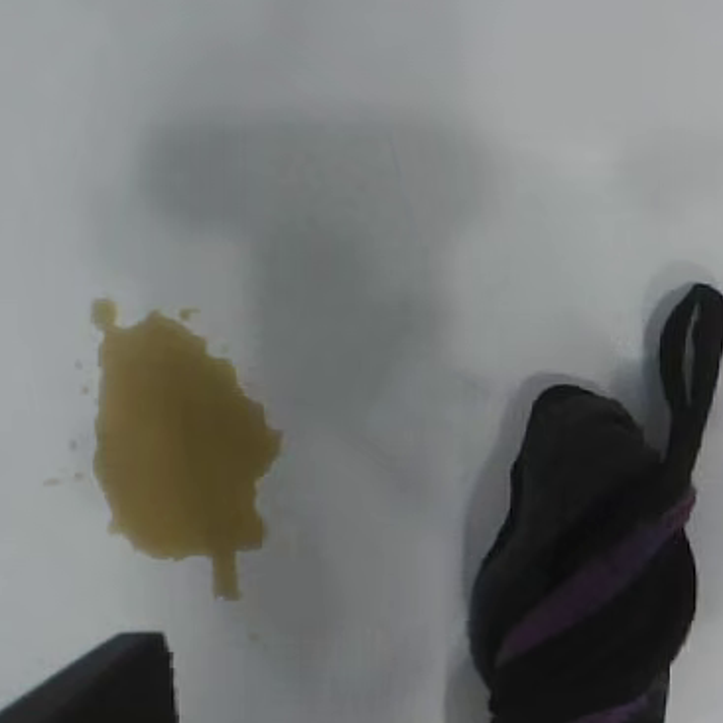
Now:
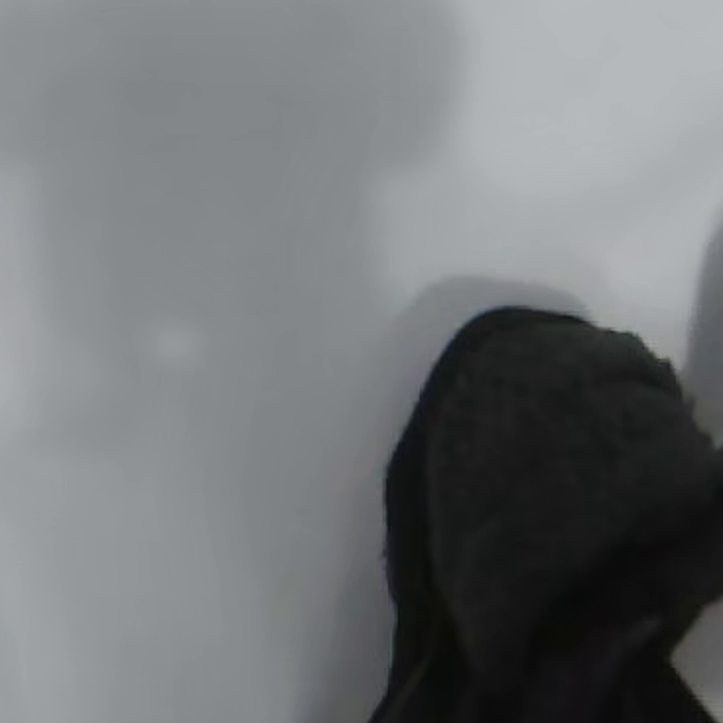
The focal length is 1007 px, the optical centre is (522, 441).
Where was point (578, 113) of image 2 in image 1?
[69, 167]
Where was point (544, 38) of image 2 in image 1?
[51, 138]
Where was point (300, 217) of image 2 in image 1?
out of view
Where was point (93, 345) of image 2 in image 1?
out of view
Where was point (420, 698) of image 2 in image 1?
on the gripper
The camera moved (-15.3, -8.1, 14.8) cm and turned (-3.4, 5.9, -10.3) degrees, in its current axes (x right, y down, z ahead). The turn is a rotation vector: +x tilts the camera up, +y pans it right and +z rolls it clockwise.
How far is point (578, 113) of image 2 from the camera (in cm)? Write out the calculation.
Same point in image 1: (69, 167)
Lens distortion: small
Without the rotation = (69, 167) rotated by (3.4, -5.9, 10.3) degrees = (-5, -7)
Shift in x = -5 − 578 = -583 px
Pixels from centre = -5 − 522 = -527 px
Depth = (focal length × move right − pixels from centre × move ahead) / shift = (1007 × (-15.3) − (-527) × 14.8) / (-583) = (-15407.1 − (-7799.6)) / (-583) = -7607.5 / (-583) = 13.0 cm
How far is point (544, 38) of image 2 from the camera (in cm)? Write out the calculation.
Same point in image 1: (51, 138)
Lens distortion: small
Without the rotation = (51, 138) rotated by (3.4, -5.9, 10.3) degrees = (-21, -43)
Shift in x = -21 − 544 = -565 px
Pixels from centre = -21 − 522 = -543 px
Depth = (focal length × move right − pixels from centre × move ahead) / shift = (1007 × (-15.3) − (-543) × 14.8) / (-565) = (-15407.1 − (-8036.4)) / (-565) = -7370.7 / (-565) = 13.0 cm
